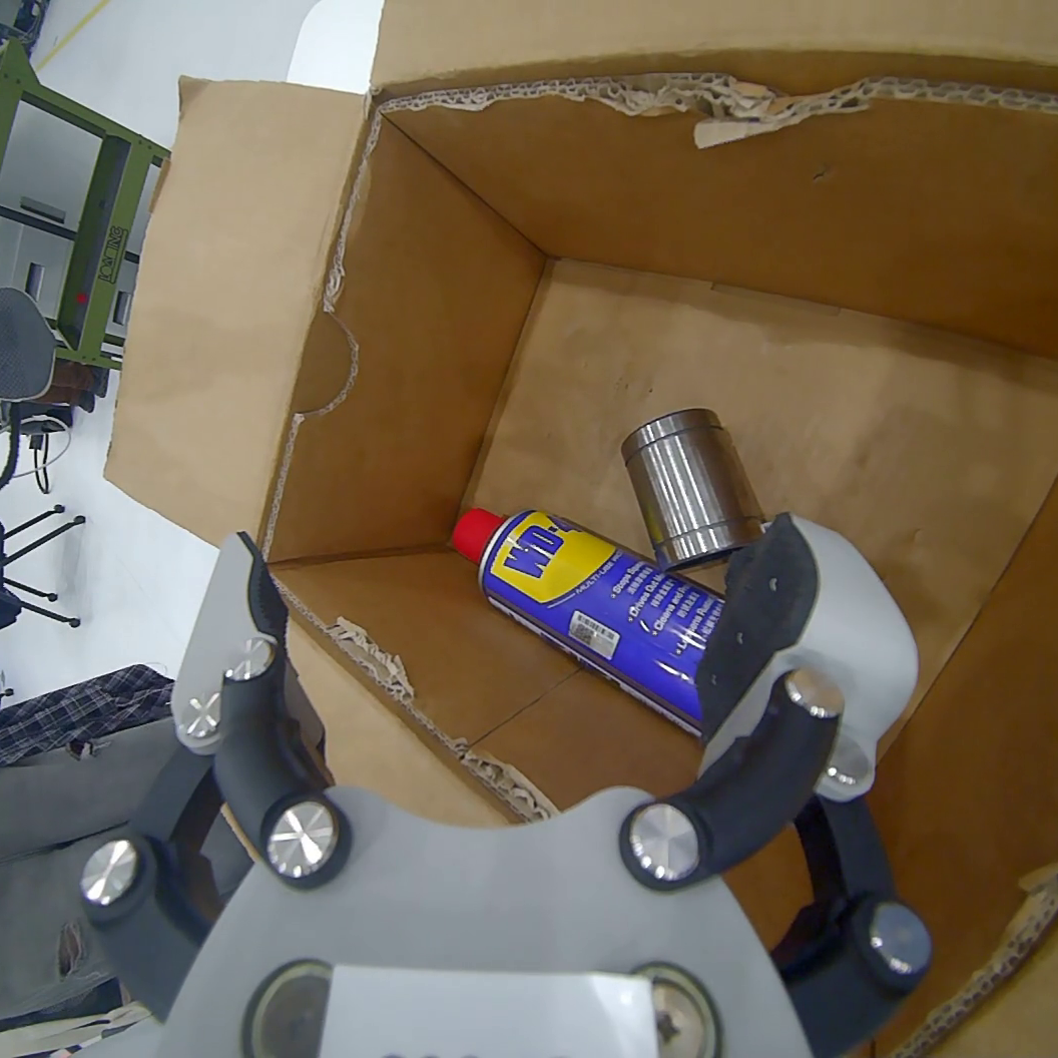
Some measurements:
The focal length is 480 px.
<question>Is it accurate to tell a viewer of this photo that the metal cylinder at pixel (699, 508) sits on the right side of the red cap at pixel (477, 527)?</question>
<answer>Yes.</answer>
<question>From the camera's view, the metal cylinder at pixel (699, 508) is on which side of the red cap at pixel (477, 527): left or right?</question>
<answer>Right.</answer>
